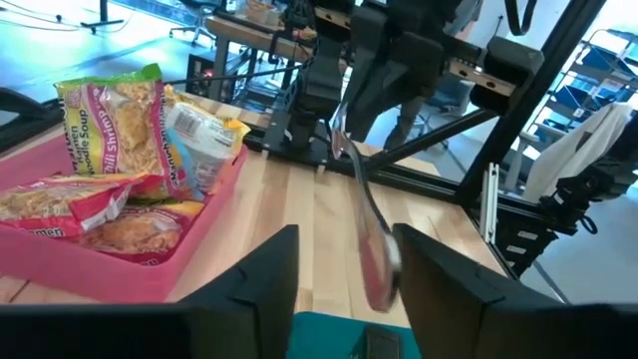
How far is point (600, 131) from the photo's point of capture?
1.683 metres

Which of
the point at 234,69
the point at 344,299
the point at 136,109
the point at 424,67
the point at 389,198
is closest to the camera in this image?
the point at 424,67

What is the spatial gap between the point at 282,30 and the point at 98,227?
172.6cm

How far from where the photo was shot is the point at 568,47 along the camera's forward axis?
513mm

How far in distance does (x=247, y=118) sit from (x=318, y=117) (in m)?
0.209

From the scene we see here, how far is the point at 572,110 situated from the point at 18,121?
188.30 inches

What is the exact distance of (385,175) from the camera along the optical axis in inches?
25.21

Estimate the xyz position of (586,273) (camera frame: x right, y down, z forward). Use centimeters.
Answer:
(187.4, 64.4, 225.4)

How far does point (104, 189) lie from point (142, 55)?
140.42 inches

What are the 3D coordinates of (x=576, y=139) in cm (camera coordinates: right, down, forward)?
(142.4, -24.2, 177.9)

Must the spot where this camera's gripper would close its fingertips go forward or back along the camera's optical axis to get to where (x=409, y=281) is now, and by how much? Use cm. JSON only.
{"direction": "back", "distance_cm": 1.9}

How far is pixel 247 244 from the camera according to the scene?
1.291ft

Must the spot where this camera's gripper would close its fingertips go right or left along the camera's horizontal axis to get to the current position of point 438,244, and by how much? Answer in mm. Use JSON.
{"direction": "right", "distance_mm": 22}

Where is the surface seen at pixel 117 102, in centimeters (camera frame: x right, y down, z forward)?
(-20.1, -7.9, 31.6)

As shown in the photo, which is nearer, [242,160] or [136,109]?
[136,109]

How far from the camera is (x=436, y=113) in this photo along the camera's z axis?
145.86 inches

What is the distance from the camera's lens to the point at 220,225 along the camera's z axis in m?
0.407

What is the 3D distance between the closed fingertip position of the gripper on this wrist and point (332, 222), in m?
0.378

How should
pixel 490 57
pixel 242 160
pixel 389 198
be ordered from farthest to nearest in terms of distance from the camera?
pixel 389 198 > pixel 242 160 > pixel 490 57

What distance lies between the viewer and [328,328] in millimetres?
259

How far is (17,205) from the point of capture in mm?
247

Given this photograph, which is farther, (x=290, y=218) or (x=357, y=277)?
(x=290, y=218)

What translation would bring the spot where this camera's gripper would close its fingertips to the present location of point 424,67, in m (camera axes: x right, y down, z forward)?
(0.061, -0.099, 0.114)

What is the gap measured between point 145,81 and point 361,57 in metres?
0.223

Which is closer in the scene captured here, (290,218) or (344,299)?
(344,299)

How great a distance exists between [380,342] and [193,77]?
243.3 cm

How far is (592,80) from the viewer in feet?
12.088
